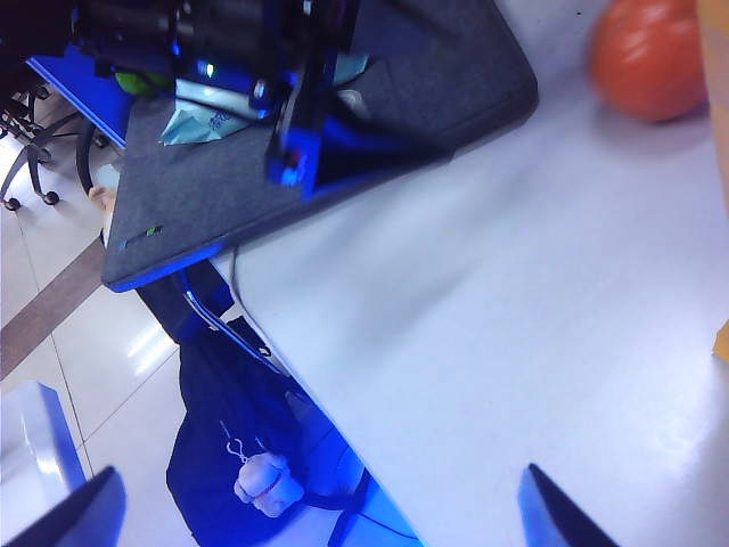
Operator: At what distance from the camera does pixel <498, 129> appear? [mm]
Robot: Close to 397 mm.
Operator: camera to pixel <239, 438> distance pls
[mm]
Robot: About 1043 mm.
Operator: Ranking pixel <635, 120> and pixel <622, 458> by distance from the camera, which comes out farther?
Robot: Looks like pixel <635, 120>.
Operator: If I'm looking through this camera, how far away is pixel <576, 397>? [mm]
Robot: That's 271 mm.
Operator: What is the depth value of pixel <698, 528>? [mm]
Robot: 221 mm or so.
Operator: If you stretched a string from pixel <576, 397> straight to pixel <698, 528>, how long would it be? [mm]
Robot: It comes to 75 mm.
